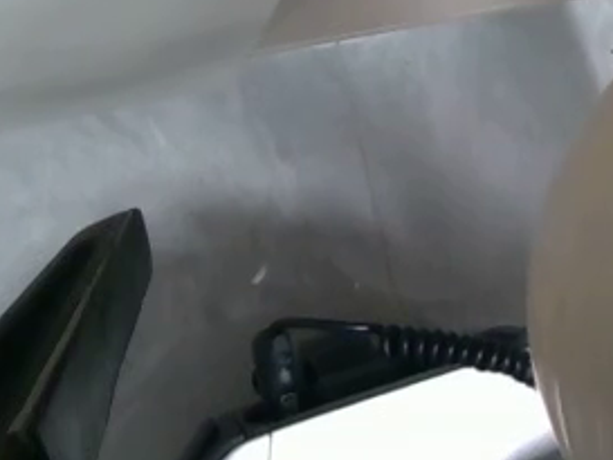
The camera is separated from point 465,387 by 0.439 m.
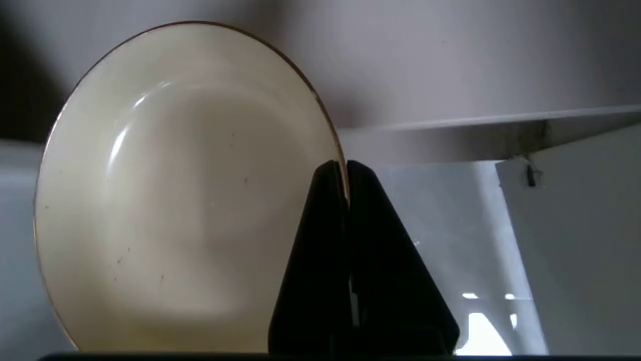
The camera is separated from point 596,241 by 0.285 m.
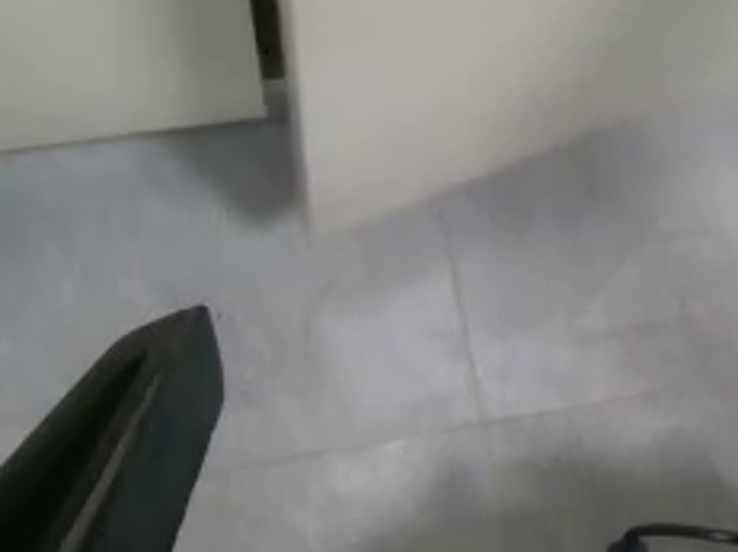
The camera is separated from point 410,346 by 0.813 m.
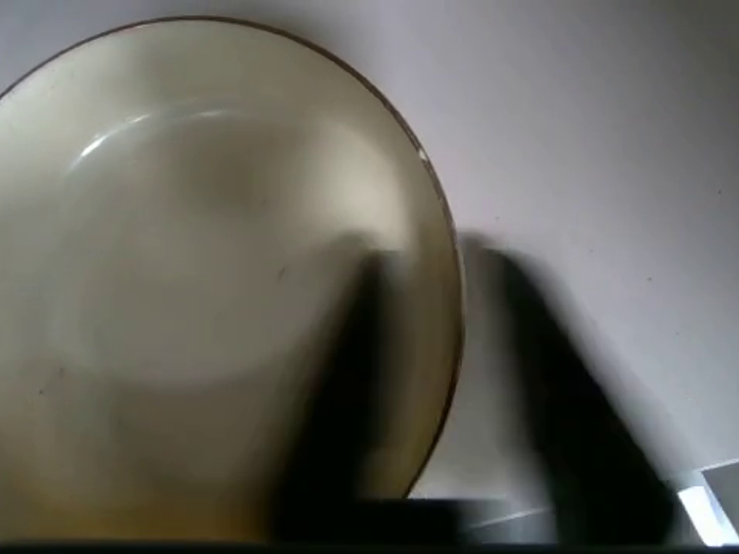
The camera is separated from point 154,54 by 0.137 m.
